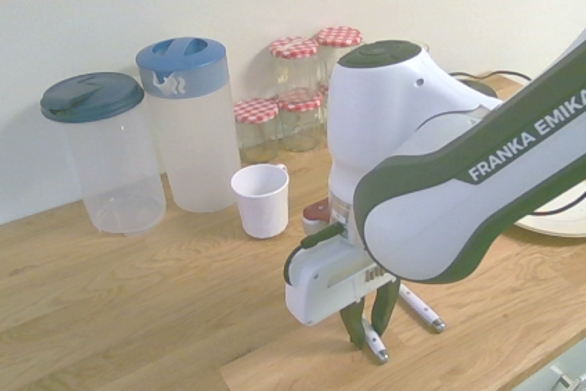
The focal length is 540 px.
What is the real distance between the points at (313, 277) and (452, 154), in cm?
21.5
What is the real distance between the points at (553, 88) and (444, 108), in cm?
13.9
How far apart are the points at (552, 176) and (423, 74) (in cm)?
15.2
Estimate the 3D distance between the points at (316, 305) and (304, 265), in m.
0.047
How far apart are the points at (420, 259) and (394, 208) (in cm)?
3.9
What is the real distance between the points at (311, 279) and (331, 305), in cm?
5.3
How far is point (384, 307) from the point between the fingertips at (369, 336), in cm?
4.9
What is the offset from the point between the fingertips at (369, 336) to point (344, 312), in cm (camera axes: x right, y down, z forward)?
-2.9, -3.6, -4.6
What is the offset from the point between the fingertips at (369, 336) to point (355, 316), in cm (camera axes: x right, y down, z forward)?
-1.7, -3.4, -5.8
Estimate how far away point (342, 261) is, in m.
0.510
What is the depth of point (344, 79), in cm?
42.8
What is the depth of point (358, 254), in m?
0.520
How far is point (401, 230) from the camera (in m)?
0.354
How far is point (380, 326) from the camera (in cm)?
64.2
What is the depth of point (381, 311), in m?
0.625
